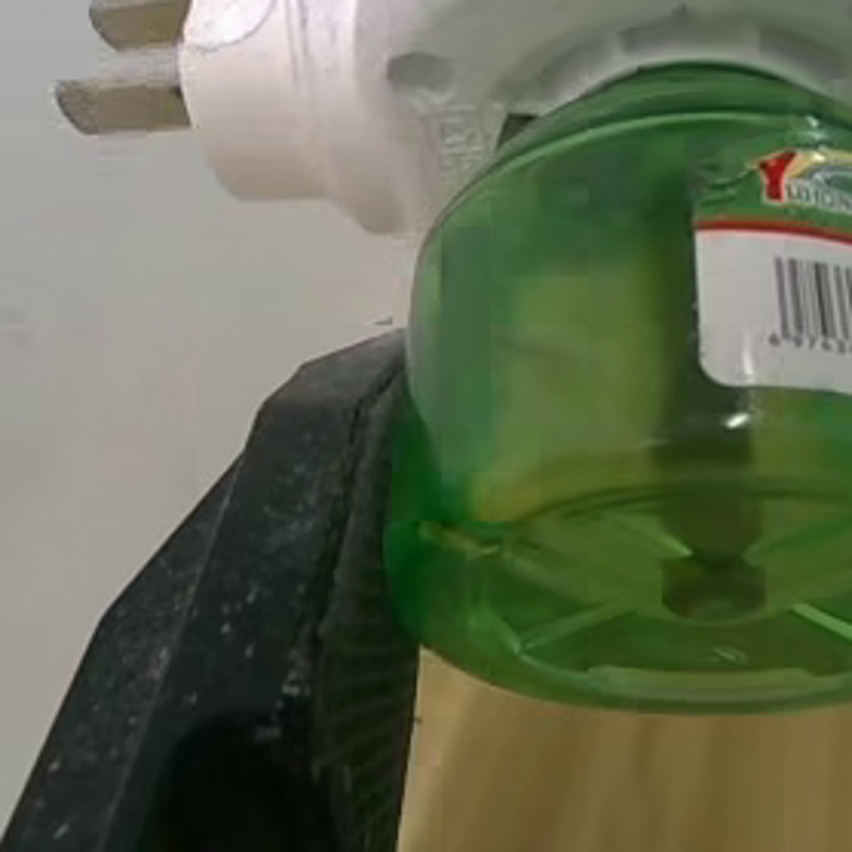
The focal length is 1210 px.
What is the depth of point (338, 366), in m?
0.08
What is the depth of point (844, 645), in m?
0.08
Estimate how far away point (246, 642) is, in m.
0.06
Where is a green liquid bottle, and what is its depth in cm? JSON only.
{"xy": [721, 467], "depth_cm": 6.1}
